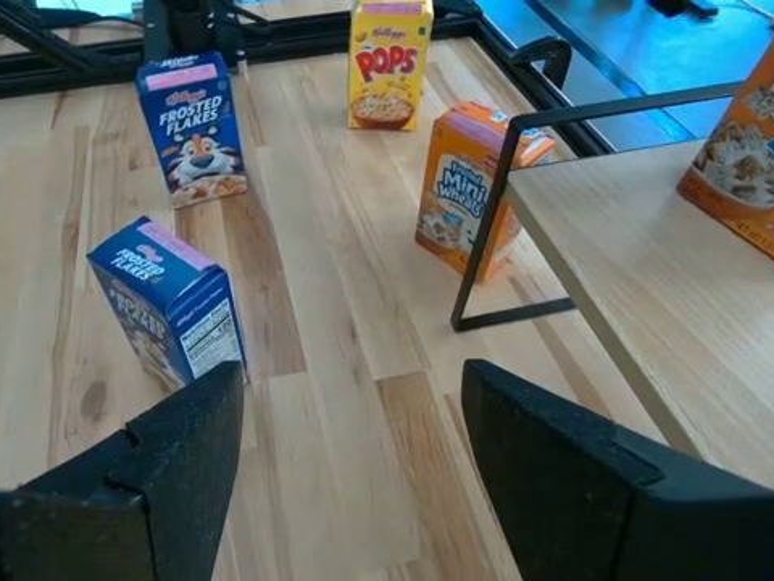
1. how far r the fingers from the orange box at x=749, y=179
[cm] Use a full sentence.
The distance separating the orange box at x=749, y=179 from the fingertips is 24.8 cm.
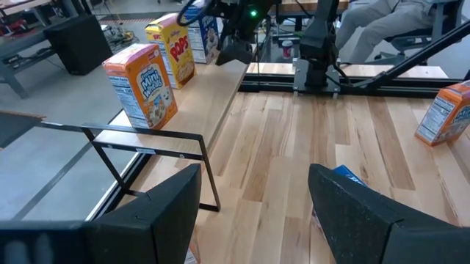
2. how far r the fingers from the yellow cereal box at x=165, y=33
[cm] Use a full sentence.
The distance separating the yellow cereal box at x=165, y=33 from the fingertips is 38.9 cm.
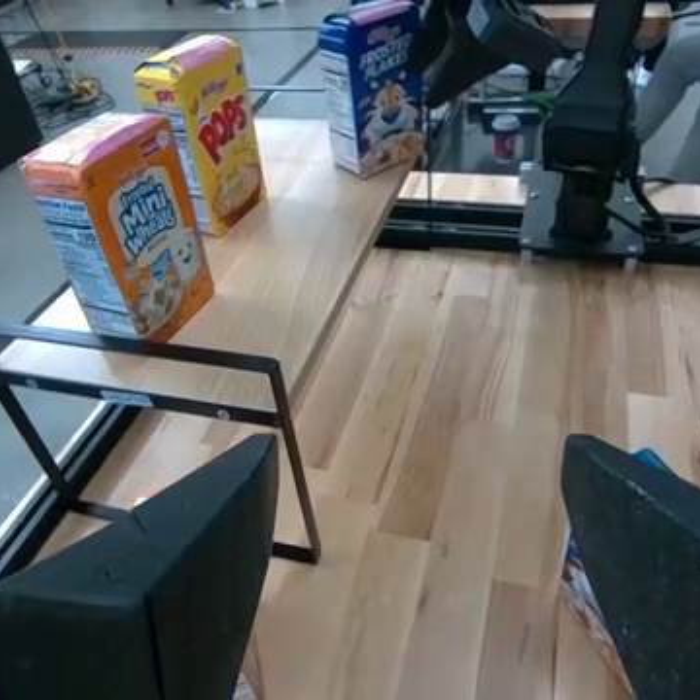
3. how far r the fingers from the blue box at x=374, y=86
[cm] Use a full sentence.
The distance separating the blue box at x=374, y=86 from the fingertips is 44.9 cm.
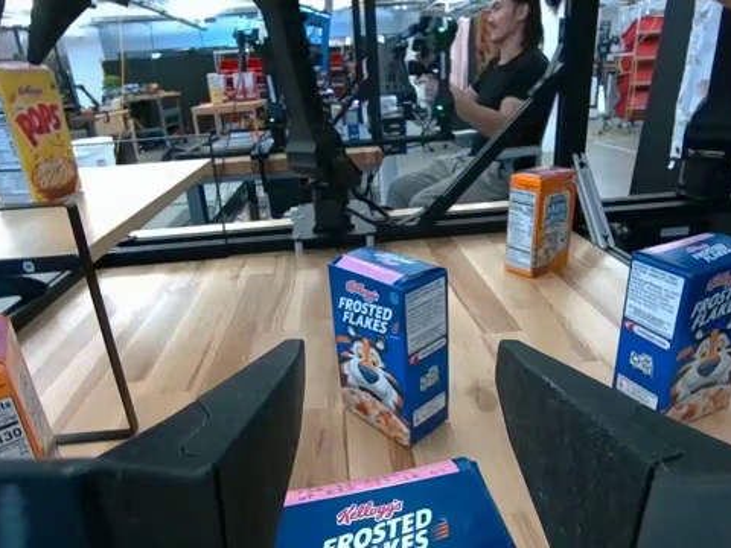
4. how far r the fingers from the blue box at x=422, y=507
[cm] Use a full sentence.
The distance separating the blue box at x=422, y=507 from the fingertips is 5.3 cm.
